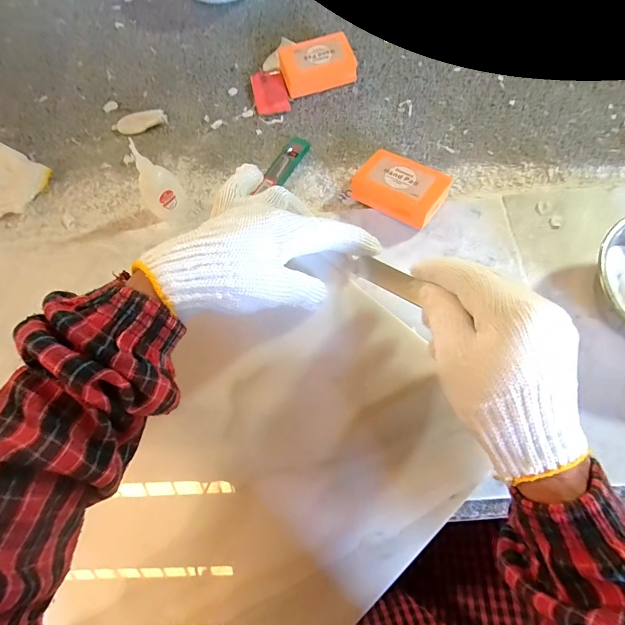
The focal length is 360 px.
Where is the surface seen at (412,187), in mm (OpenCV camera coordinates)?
(107, -133, 385)

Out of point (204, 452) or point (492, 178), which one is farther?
point (492, 178)

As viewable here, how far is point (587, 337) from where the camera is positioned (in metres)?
0.36

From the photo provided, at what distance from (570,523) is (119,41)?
0.75 meters

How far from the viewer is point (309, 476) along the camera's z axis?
307 mm

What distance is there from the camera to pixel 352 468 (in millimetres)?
307

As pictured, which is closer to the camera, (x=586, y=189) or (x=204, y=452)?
(x=204, y=452)

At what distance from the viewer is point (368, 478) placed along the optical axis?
30.7cm

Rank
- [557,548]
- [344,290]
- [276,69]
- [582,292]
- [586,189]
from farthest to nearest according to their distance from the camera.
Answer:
[276,69] → [586,189] → [582,292] → [344,290] → [557,548]

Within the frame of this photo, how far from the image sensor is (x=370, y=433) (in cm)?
30.4

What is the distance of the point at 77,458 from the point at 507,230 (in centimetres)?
42.7

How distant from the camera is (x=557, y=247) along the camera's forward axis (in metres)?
0.39

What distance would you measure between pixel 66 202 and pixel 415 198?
1.377ft

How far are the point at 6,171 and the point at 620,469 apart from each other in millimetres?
726

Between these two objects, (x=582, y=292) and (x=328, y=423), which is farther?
(x=582, y=292)

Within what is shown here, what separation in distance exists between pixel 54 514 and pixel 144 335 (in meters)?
0.10

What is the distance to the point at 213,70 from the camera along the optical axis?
1.686ft

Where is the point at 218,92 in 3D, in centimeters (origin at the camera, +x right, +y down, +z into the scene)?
(-13.0, -30.4, 50.0)

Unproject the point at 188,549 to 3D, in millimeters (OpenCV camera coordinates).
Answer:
(-109, 207, 317)

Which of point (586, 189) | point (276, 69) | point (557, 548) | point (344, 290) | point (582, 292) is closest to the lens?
point (557, 548)

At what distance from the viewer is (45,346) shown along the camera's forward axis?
0.17 meters

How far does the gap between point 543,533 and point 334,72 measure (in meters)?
0.53

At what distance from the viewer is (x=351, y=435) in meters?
0.30
